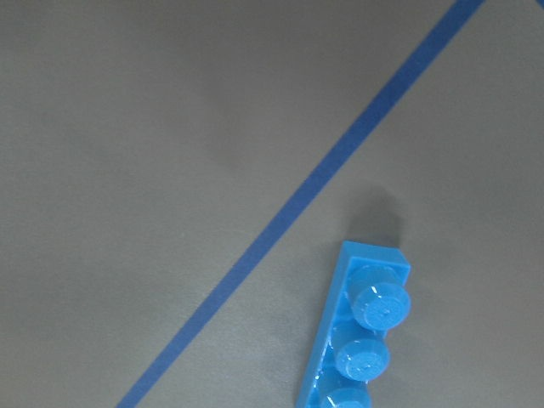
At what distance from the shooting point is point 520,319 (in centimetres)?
23.9

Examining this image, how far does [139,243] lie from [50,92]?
8.3 centimetres

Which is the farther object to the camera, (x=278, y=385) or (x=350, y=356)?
(x=278, y=385)

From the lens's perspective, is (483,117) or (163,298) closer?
(483,117)

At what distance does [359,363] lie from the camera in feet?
0.640

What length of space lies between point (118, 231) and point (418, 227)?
158 millimetres

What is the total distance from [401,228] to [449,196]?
1.13 inches

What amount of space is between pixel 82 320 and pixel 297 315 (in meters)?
0.124

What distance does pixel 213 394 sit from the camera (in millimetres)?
253

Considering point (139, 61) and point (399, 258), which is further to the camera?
point (399, 258)

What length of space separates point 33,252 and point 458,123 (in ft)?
0.740

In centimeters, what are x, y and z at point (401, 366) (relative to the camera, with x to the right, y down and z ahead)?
(8.2, 10.2, 25.0)

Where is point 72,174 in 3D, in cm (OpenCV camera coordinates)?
(-9.7, -1.5, 19.2)

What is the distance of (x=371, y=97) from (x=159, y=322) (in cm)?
16.9

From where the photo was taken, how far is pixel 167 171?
0.194 meters

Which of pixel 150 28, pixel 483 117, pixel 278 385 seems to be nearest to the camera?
pixel 150 28

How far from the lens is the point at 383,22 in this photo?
0.171 metres

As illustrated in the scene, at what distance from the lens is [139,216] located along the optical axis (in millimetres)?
203

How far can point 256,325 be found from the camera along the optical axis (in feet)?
0.766

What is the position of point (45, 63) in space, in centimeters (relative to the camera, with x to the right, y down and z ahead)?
(-9.9, -6.2, 17.2)

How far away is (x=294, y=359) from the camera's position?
0.804 feet

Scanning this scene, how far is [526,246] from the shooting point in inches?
8.60

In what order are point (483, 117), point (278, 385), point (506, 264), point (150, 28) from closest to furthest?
point (150, 28) → point (483, 117) → point (506, 264) → point (278, 385)
